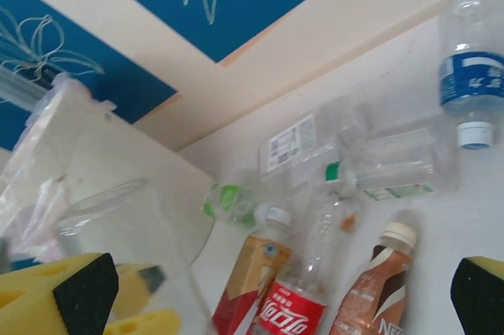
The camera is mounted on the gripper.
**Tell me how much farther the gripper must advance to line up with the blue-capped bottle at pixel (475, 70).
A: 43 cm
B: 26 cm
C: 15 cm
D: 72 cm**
B

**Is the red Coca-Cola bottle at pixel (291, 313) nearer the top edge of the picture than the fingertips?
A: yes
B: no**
B

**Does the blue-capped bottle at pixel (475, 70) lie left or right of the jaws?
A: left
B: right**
B

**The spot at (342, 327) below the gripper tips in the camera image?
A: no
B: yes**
B

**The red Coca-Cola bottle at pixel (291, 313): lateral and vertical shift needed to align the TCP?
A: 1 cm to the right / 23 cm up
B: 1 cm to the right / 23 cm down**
B

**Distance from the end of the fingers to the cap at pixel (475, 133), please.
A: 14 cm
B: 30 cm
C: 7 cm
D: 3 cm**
B

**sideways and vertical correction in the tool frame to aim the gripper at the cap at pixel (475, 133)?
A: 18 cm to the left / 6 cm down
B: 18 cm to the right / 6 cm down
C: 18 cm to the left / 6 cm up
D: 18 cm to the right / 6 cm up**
B

